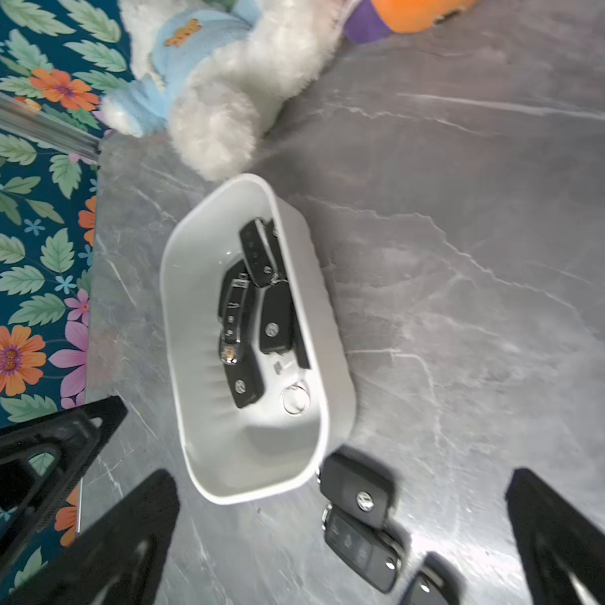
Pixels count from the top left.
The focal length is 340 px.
(1) Before I pick it up, is the black car key near (365,549) wider than 8 cm?
A. Yes
B. No
Solution: B
